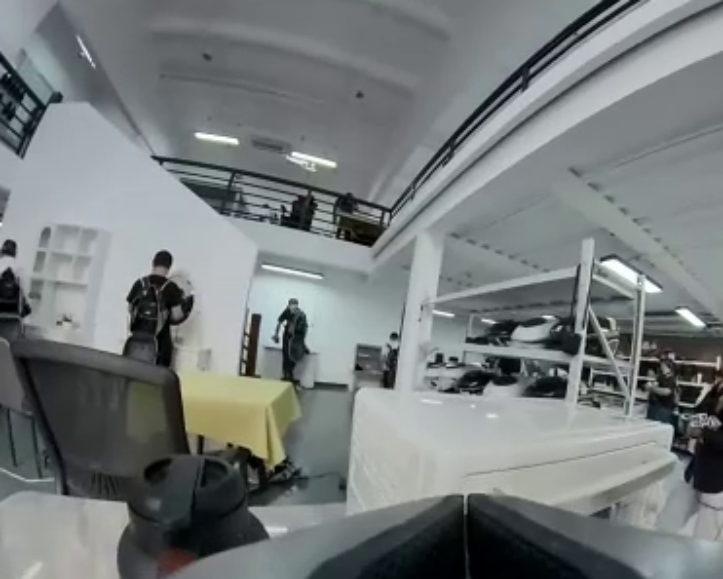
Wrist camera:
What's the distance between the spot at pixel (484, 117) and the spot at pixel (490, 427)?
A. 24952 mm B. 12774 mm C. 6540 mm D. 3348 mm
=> D.
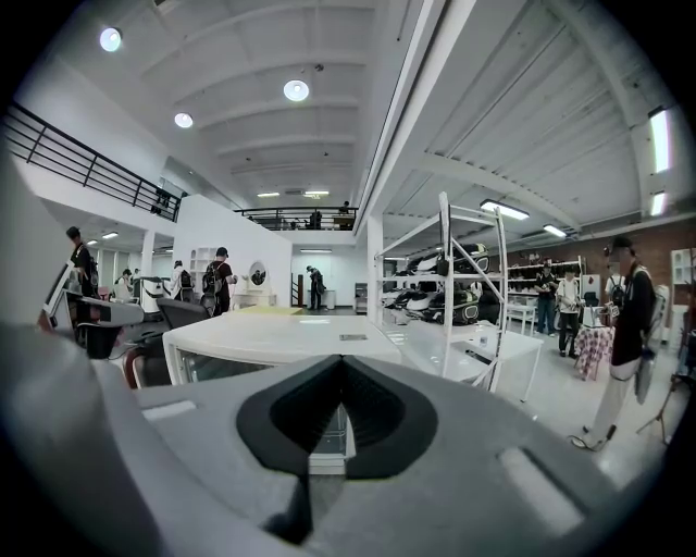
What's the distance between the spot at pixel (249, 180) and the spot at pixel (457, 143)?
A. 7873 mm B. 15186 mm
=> A.
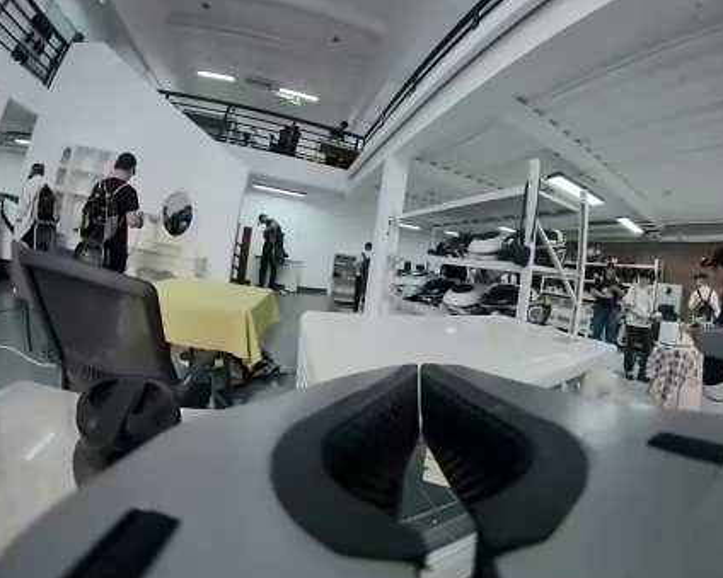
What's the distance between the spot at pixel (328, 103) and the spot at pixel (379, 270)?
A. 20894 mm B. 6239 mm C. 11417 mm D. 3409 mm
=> B.
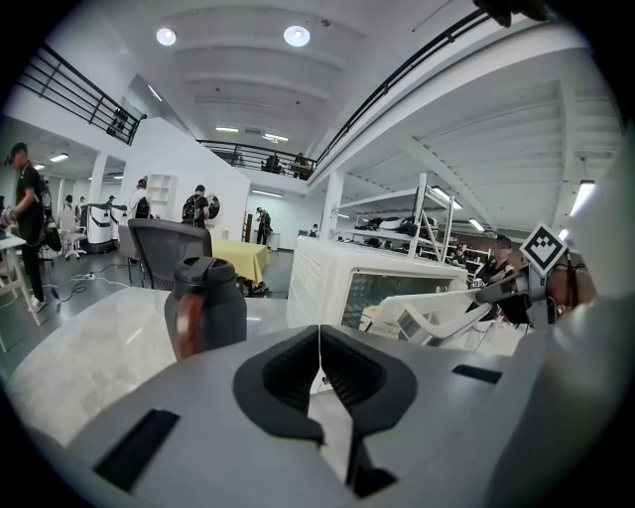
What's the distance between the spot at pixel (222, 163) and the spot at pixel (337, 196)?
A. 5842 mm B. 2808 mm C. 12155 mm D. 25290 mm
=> B.
